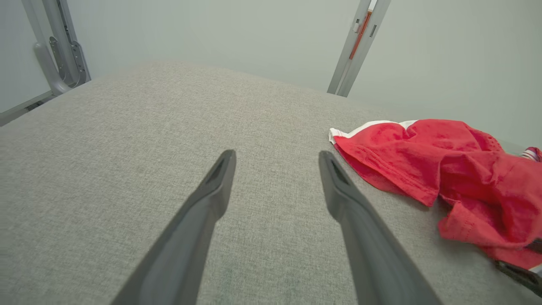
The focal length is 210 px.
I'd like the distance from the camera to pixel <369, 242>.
Its depth is about 6.1 cm.

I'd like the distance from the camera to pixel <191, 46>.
Its depth is about 73.9 cm.

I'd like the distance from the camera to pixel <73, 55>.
Its depth is about 78.5 cm.

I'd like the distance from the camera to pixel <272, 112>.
Its depth is about 32.4 cm.

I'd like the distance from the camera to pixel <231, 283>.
Its depth is about 14.9 cm.

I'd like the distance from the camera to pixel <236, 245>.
Its depth is about 16.8 cm.

